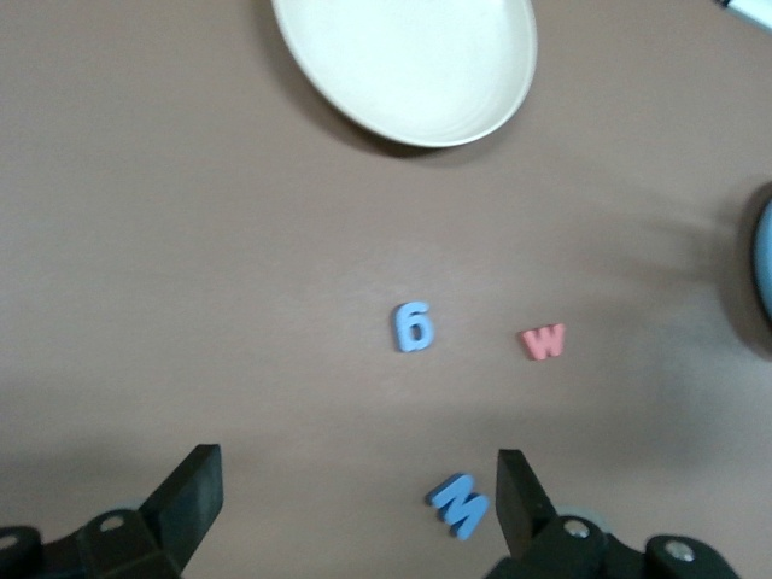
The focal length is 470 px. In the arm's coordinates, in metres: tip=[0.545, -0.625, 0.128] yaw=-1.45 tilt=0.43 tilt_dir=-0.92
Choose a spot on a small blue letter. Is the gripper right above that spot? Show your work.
Small blue letter: at (414, 331)
Going straight down, the gripper lands at: (293, 422)
Gap right in the picture ≈ 0.082 m
Gap up in the picture ≈ 0.055 m
Picture right, in the arm's axes = (cos(yaw), sin(yaw)) = (cos(-1.45), sin(-1.45)) = (0.121, -0.993)
Picture up, in the arm's axes = (-sin(yaw), cos(yaw)) = (0.993, 0.121)
Move = gap right * picture right + gap up * picture up = 0.082 * (0.121, -0.993) + 0.055 * (0.993, 0.121) = (0.065, -0.075) m
New position = tip + move = (0.545, -0.625) + (0.065, -0.075) = (0.610, -0.700) m
Length of the move = sqrt(0.065^2 + (-0.075)^2) = 0.099 m
Lined up (within 0.02 m)? 0.099 >= 0.02, so no
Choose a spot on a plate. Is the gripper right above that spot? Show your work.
Plate: at (430, 72)
Going straight down, the gripper lands at: (293, 422)
Gap right in the picture ≈ 0.098 m
Gap up in the picture ≈ 0.247 m
Picture right, in the arm's axes = (cos(yaw), sin(yaw)) = (cos(-1.45), sin(-1.45)) = (0.121, -0.993)
Picture up, in the arm's axes = (-sin(yaw), cos(yaw)) = (0.993, 0.121)
Move = gap right * picture right + gap up * picture up = 0.098 * (0.121, -0.993) + 0.247 * (0.993, 0.121) = (0.257, -0.067) m
New position = tip + move = (0.545, -0.625) + (0.257, -0.067) = (0.802, -0.692) m
Length of the move = sqrt(0.257^2 + (-0.067)^2) = 0.266 m
Lined up (within 0.02 m)? 0.266 >= 0.02, so no
